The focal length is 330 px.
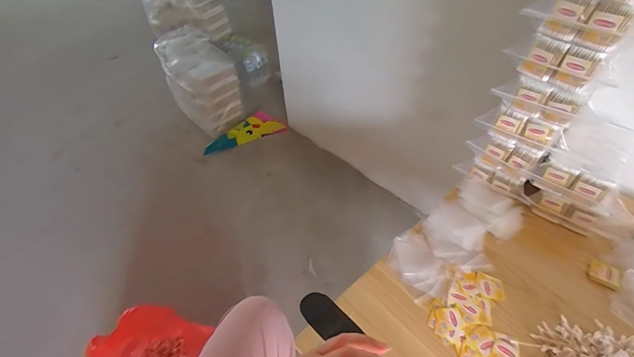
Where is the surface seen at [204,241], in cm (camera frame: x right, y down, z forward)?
(-44.6, 24.9, 131.4)

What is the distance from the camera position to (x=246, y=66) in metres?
1.982

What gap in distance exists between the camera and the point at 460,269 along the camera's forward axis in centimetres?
67.7

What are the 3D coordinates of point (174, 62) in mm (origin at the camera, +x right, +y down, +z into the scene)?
(-705, -573, 1638)

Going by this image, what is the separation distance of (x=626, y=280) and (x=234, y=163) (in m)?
1.452

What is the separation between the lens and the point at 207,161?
167.5 cm

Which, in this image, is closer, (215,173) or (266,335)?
(266,335)

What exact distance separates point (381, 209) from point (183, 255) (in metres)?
0.837

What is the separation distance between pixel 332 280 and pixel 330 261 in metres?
0.093

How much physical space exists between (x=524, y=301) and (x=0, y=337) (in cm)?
151.7

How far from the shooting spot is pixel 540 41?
23.12 inches

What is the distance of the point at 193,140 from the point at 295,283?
37.07 inches

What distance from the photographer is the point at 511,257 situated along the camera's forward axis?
69.9 cm

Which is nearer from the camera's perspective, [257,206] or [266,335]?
[266,335]

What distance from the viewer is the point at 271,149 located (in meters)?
1.718

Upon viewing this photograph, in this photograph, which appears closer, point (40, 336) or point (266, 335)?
point (266, 335)

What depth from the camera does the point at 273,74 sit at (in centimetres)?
221.3

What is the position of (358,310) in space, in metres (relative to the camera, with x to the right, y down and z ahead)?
(0.079, 0.254, 0.640)

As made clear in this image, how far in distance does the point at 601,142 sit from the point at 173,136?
170.4cm

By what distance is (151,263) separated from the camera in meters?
1.272

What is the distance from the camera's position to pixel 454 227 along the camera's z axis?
716mm

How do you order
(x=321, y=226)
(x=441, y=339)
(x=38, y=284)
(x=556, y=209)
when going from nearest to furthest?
(x=441, y=339) → (x=556, y=209) → (x=38, y=284) → (x=321, y=226)

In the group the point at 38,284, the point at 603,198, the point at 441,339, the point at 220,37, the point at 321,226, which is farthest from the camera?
the point at 220,37
